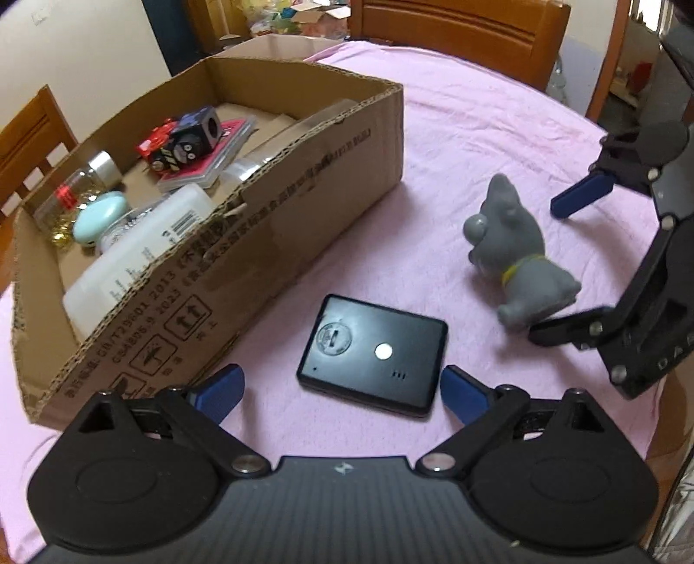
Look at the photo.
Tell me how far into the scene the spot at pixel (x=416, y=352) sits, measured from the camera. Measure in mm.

approximately 148 millimetres

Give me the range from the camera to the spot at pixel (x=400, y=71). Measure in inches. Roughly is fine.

approximately 12 inches

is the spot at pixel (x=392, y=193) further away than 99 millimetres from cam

yes

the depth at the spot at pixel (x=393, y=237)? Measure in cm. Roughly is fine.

approximately 19 centimetres

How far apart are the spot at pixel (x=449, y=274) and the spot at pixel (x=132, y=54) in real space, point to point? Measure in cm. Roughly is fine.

approximately 205 centimetres

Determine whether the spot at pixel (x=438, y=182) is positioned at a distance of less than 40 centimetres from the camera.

yes

